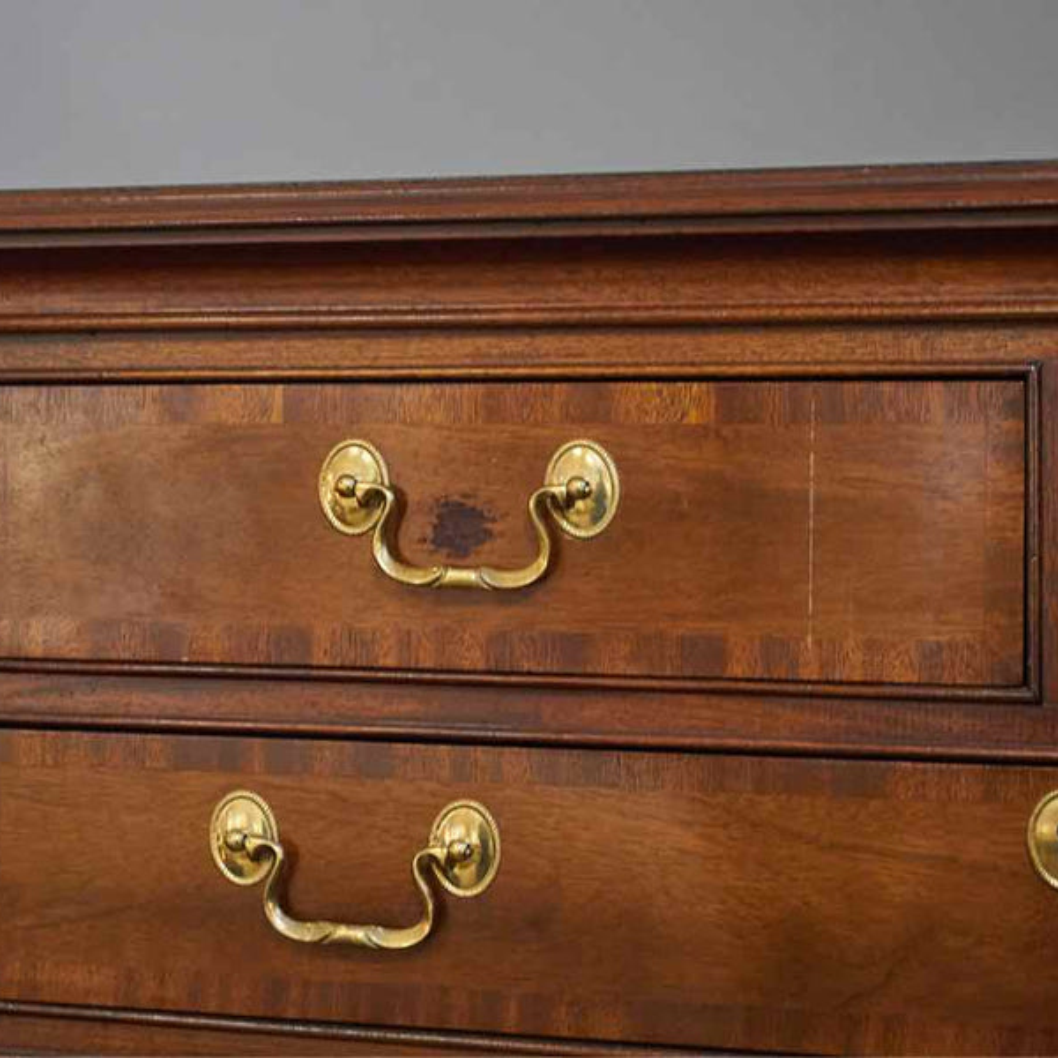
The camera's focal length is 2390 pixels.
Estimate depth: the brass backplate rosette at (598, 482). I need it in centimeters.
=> 96.0 centimeters
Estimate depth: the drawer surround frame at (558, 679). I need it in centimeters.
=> 96.4 centimeters
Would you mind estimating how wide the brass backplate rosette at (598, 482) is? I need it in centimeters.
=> 2.9 centimeters
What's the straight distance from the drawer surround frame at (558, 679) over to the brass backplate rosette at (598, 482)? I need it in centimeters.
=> 8.1 centimeters
